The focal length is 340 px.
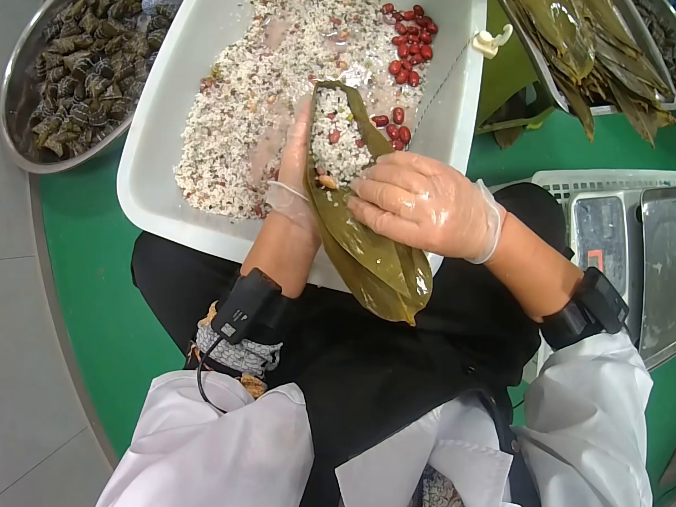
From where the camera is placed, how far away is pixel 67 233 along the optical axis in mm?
851

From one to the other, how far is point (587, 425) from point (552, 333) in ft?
0.427

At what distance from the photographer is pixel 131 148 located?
0.354m

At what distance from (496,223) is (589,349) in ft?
0.512

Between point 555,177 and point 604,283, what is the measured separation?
0.359 m

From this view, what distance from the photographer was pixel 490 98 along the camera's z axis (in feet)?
2.056

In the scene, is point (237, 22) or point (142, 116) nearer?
point (142, 116)

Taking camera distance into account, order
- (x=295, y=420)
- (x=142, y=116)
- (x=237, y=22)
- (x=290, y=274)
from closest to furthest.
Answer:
(x=295, y=420), (x=290, y=274), (x=142, y=116), (x=237, y=22)

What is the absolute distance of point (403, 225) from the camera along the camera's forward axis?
0.869 feet

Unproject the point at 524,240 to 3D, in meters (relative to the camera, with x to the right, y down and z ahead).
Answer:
(0.173, -0.013, 0.283)

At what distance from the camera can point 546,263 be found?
0.277 meters

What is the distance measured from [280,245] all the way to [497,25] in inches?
16.01

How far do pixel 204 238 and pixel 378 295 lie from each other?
0.200 meters

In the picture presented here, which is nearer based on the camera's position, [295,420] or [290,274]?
[295,420]

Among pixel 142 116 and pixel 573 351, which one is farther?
pixel 142 116

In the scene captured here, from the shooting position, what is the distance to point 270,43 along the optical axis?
1.643 ft

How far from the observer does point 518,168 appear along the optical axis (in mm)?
845

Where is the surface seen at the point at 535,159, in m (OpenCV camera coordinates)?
(0.583, -0.273, 0.851)

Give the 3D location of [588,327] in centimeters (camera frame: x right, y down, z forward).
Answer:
(24.9, 6.9, 26.4)

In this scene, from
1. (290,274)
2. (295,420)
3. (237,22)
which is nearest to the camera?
(295,420)

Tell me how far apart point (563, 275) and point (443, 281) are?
189 millimetres

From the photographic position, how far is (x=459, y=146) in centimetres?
36.1

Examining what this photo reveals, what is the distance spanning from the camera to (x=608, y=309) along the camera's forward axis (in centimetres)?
23.3
